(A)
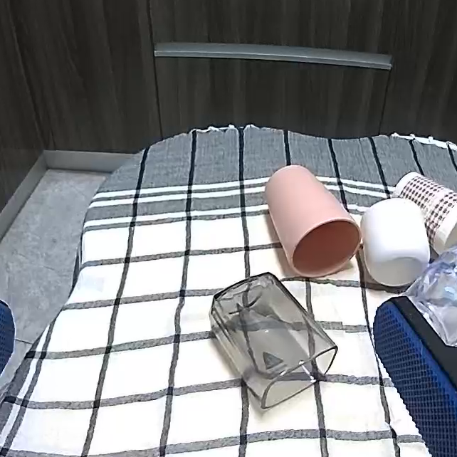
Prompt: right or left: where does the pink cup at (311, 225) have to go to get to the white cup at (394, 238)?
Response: right

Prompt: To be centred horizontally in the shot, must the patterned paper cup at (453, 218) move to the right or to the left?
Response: left

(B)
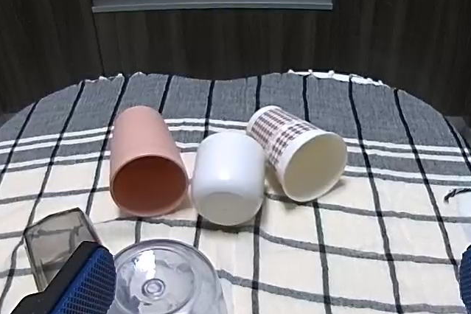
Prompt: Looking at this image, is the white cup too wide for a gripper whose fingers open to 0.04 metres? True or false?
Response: True

